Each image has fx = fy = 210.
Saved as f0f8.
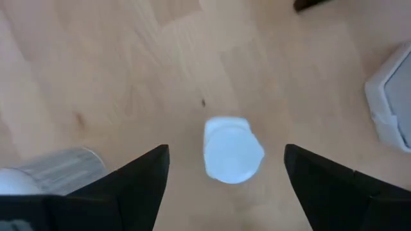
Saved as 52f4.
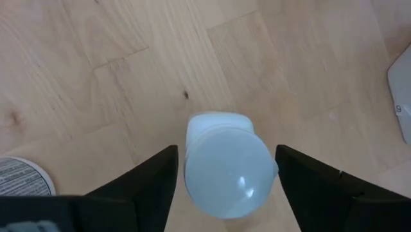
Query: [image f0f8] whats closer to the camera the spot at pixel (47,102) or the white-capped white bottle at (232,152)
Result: the white-capped white bottle at (232,152)
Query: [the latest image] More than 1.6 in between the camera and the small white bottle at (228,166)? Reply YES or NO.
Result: YES
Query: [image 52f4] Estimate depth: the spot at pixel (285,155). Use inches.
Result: 4 in
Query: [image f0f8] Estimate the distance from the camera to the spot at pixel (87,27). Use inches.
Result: 8 in
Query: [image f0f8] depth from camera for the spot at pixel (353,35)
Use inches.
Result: 9 in
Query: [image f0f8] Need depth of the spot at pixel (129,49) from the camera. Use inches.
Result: 9 in
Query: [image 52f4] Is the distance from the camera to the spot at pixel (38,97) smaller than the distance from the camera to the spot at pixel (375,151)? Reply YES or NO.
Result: YES
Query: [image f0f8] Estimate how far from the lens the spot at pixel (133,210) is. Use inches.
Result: 3 in
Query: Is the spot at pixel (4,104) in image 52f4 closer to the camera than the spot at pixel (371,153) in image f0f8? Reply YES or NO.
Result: YES
